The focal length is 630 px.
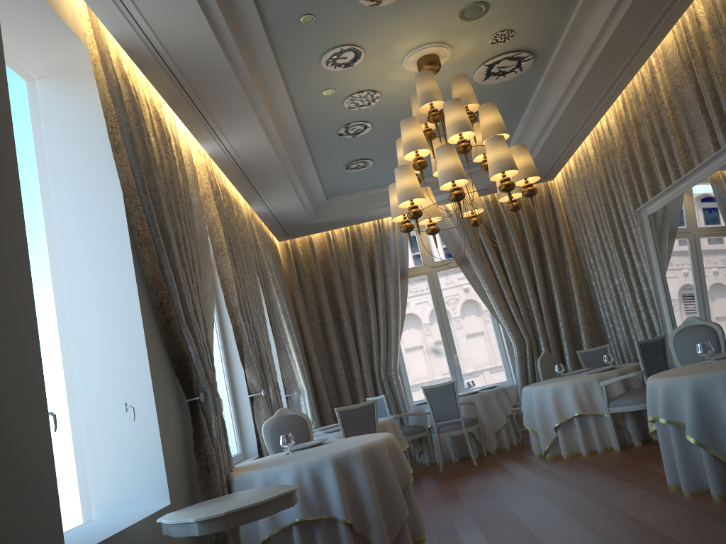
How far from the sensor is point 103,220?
4.60 metres

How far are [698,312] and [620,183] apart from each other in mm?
2555

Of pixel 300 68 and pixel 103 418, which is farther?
pixel 300 68

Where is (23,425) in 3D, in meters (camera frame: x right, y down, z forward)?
(-1.50, 0.68, 2.78)

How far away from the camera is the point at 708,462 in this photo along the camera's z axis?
4300mm

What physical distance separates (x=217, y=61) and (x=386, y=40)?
5.43 ft

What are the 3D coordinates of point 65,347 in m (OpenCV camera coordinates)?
(-2.10, 0.53, 4.45)

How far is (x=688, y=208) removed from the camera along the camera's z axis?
6.55 meters

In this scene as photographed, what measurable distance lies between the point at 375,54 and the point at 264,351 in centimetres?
358

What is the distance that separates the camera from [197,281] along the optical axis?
213 inches

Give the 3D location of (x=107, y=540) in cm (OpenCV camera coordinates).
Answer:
(-134, 141, 328)

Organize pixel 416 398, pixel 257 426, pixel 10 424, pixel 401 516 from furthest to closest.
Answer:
pixel 416 398 → pixel 257 426 → pixel 401 516 → pixel 10 424

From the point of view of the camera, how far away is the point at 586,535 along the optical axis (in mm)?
4108

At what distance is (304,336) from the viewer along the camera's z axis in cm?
1071

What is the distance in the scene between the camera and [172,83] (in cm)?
530

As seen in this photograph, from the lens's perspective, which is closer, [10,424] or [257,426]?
[10,424]

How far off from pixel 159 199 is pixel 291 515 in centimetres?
256

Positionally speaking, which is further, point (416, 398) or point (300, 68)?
point (416, 398)

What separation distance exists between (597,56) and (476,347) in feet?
38.2

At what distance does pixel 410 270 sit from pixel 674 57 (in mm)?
5708

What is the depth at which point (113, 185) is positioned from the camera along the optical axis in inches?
183

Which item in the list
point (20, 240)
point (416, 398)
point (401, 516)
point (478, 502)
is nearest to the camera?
point (20, 240)

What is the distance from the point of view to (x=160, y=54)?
487 cm
